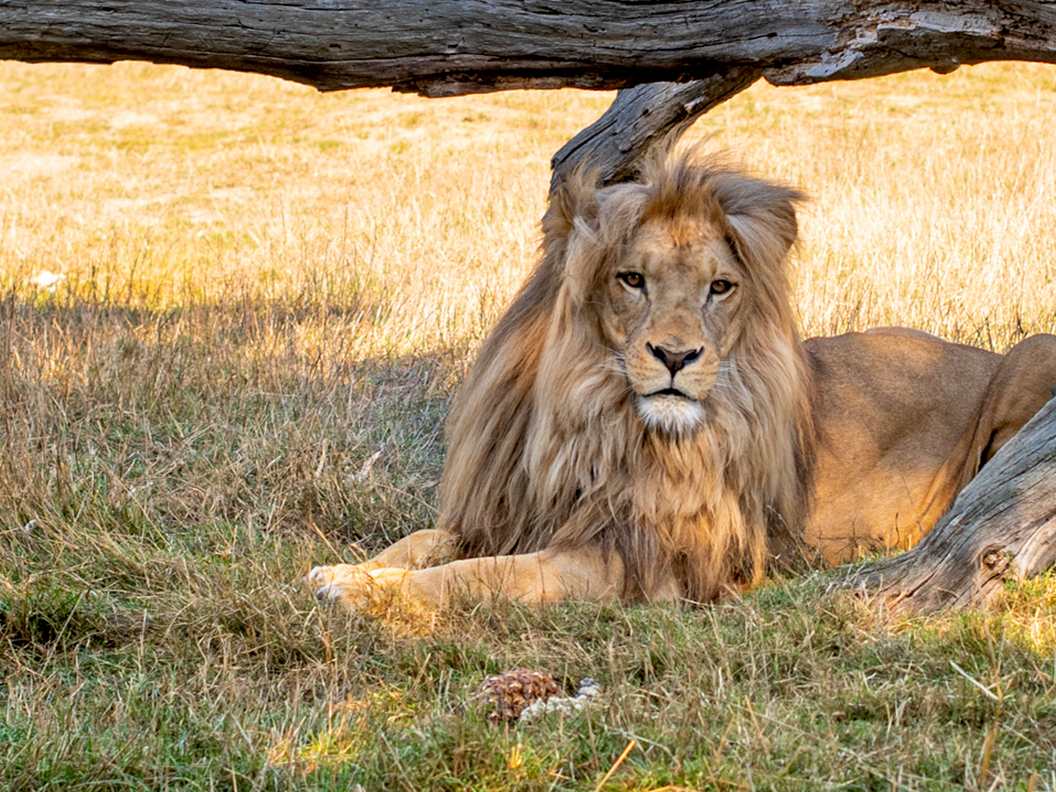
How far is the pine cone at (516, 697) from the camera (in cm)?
756.6
